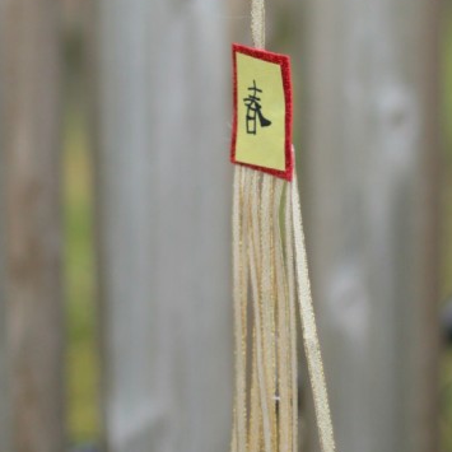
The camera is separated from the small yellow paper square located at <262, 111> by 98.2 cm.
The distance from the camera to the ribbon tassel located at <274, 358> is 100.2 cm.
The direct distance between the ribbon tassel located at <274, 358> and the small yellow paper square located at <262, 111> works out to 13.0 cm.
